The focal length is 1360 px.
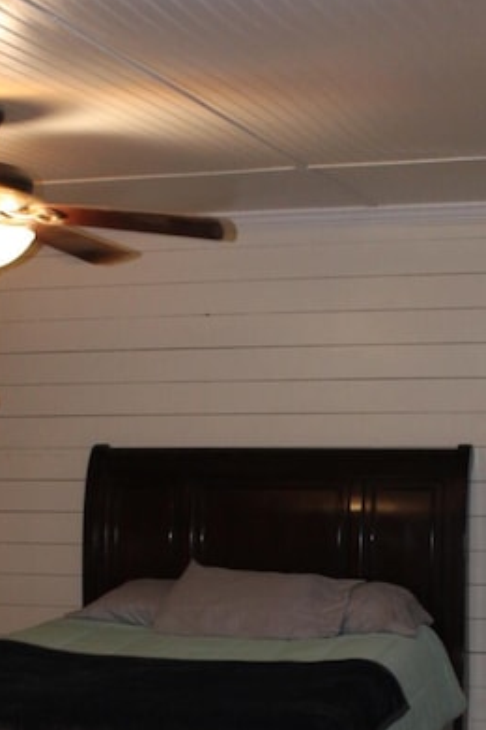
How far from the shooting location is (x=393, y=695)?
4227 millimetres

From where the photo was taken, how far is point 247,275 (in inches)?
232

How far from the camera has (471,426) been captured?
556cm

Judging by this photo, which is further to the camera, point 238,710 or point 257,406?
point 257,406

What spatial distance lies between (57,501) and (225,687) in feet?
7.46

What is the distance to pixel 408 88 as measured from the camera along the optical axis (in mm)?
3770

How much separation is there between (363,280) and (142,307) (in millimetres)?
994

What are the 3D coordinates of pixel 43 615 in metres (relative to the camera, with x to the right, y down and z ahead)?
(-0.91, 1.14, 6.13)

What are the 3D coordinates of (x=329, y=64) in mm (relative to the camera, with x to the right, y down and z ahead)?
(218, -745, 3527)

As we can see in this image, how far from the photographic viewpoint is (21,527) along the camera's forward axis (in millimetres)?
6179

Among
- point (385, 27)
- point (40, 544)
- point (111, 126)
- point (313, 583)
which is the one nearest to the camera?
point (385, 27)

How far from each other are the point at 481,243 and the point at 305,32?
2.50 m

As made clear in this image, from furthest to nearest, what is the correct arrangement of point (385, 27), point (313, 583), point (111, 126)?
1. point (313, 583)
2. point (111, 126)
3. point (385, 27)

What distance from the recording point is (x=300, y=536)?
5.58 m

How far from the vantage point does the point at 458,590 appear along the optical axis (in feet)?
17.6

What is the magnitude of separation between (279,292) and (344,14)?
277 cm

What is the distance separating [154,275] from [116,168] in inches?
44.1

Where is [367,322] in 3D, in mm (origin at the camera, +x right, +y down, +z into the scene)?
(517, -172, 5715)

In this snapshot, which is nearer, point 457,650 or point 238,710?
point 238,710

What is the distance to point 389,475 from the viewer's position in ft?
18.0

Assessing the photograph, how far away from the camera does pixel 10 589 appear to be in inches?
243

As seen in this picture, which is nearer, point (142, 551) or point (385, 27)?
point (385, 27)

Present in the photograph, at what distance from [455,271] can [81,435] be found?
1805mm
